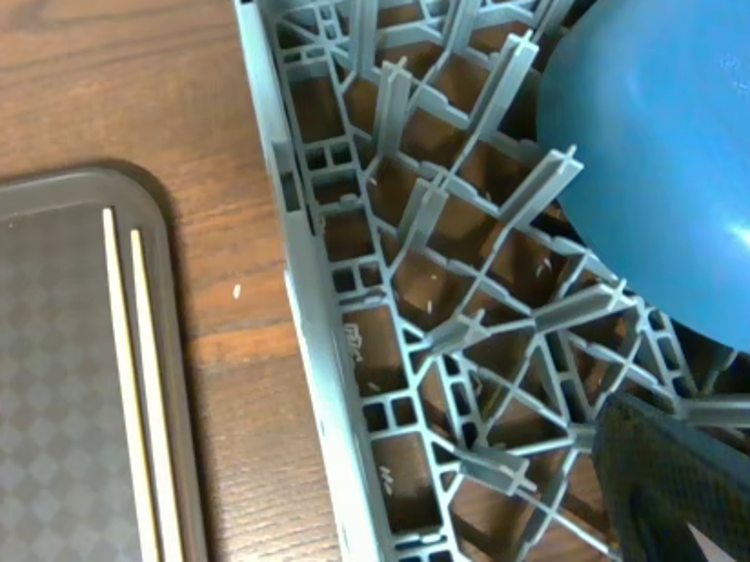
**Figure out the distance from the fingertips to the blue plate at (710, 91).**
8.6 inches

